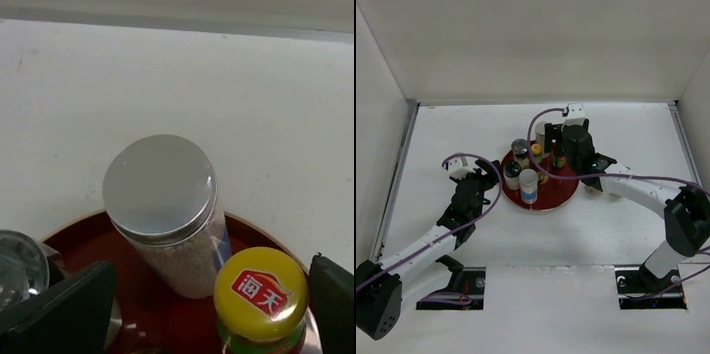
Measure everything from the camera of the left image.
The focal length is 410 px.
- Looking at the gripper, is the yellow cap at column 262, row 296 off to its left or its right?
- Right.
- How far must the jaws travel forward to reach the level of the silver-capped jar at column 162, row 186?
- 0.061 meters.
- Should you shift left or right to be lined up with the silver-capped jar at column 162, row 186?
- Left.
